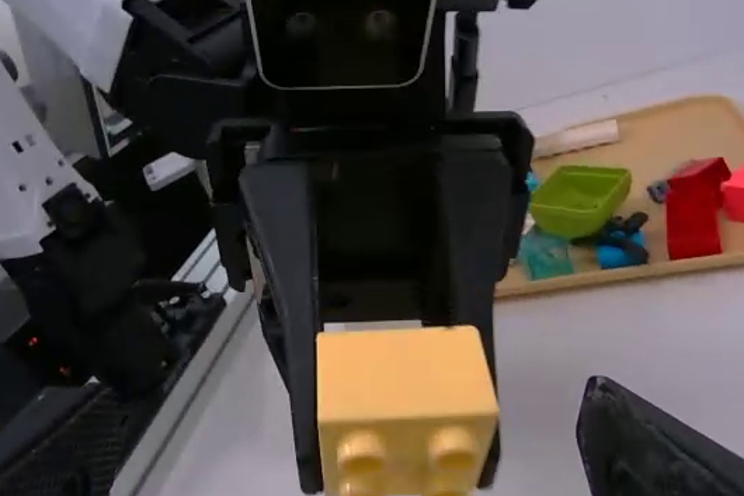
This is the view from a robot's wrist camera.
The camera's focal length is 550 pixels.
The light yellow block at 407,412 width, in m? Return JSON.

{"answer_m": 0.031}

